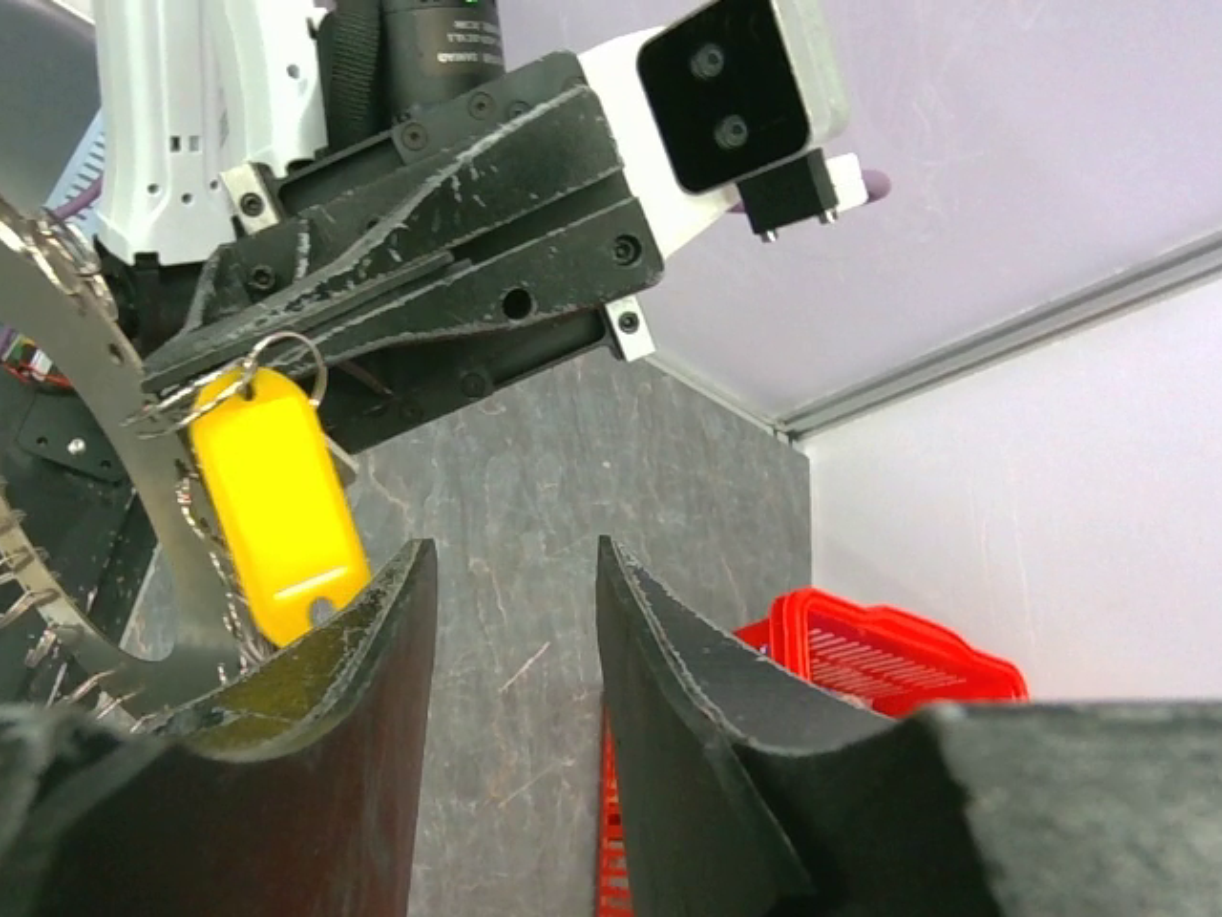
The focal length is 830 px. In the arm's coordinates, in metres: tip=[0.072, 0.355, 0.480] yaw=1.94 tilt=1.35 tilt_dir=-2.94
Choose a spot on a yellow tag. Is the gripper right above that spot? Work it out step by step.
Yellow tag: at (264, 457)
Going straight down, the gripper lands at: (62, 744)
Offset right in the picture ≈ -0.046 m, after correcting for the viewing angle (in raw pixels, the point is right of the landing spot)
Offset up in the picture ≈ 0.009 m
Picture right, in the arm's axes = (cos(yaw), sin(yaw)) = (cos(1.94), sin(1.94)) = (-0.361, 0.933)
Picture up, in the arm's axes = (-sin(yaw), cos(yaw)) = (-0.933, -0.361)
Move = offset right × picture right + offset up × picture up = -0.046 × (-0.361, 0.933) + 0.009 × (-0.933, -0.361) = (0.008, -0.046) m
Goal = tip + move = (0.072, 0.355) + (0.008, -0.046) = (0.080, 0.309) m
Length of the move = √(0.008² + (-0.046)²) = 0.047 m
Lined up (within 0.02 m)? 0.047 ≥ 0.02, so no
